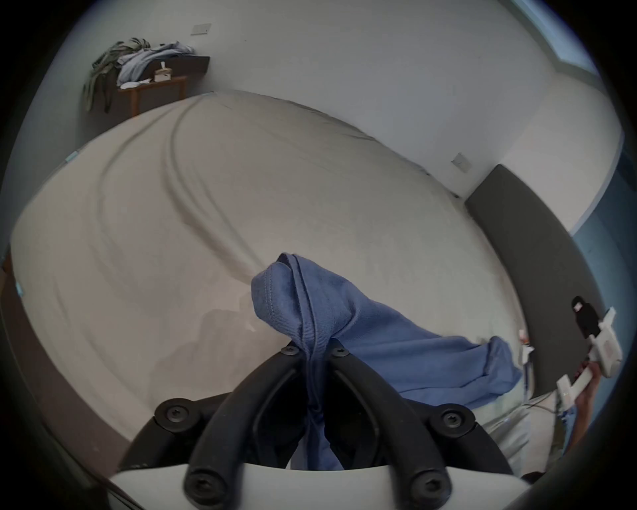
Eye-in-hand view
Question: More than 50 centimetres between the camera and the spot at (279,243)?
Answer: no

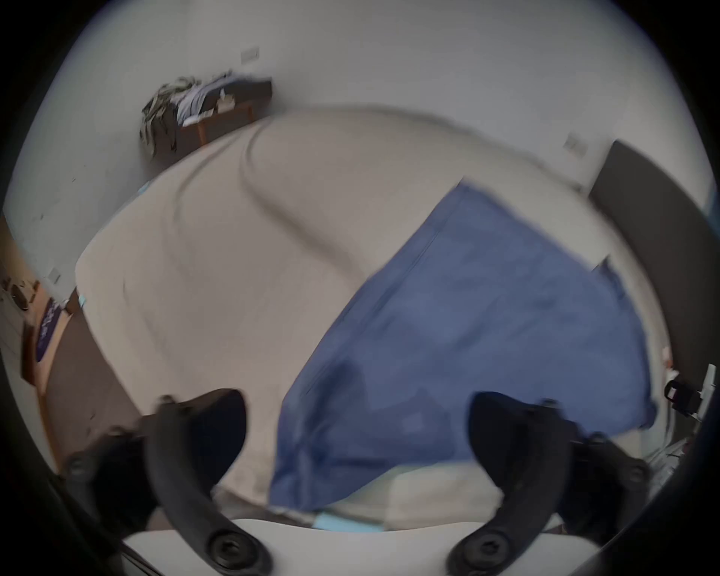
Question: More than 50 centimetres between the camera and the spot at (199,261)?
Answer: no

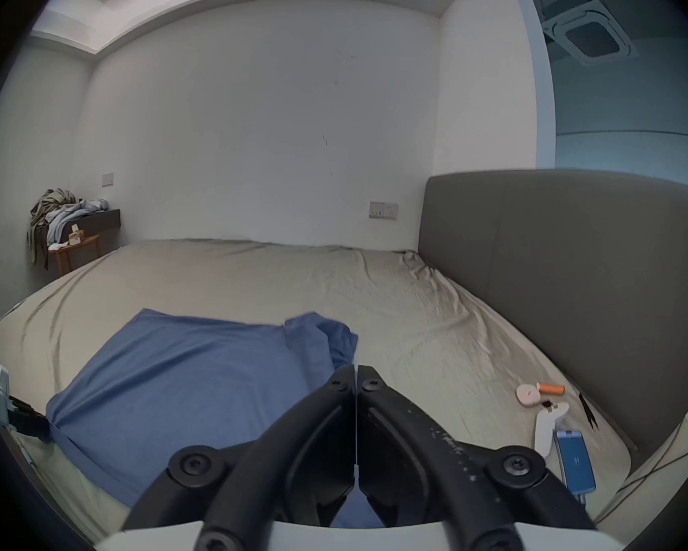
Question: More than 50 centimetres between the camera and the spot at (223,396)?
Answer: no

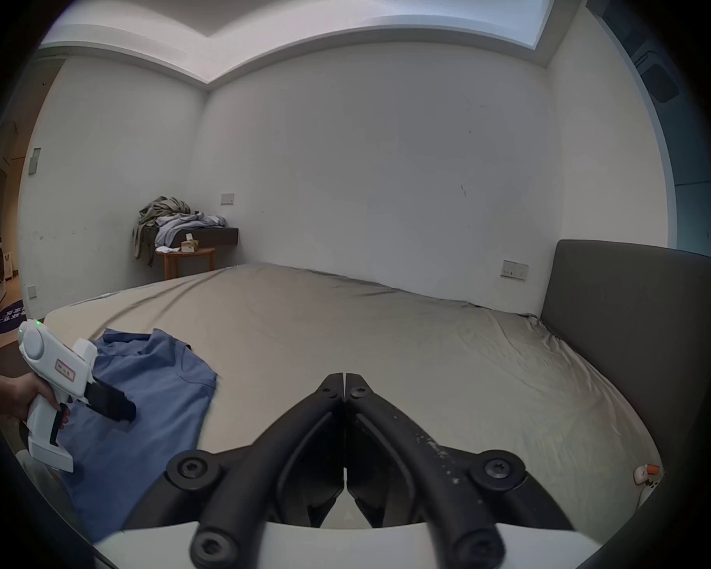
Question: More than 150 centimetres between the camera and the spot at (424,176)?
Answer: no

